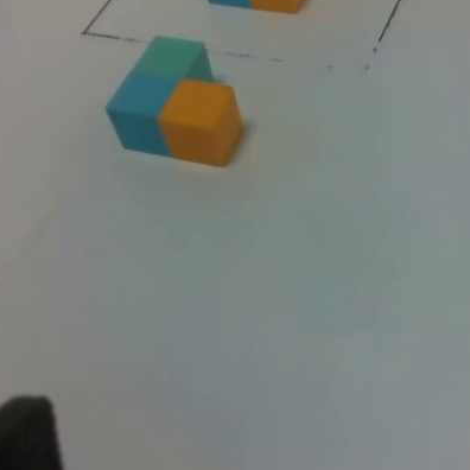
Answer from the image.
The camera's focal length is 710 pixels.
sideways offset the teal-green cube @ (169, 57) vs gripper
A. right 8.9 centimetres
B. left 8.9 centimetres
B
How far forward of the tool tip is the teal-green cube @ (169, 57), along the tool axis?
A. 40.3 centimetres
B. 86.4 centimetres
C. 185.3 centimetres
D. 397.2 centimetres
A
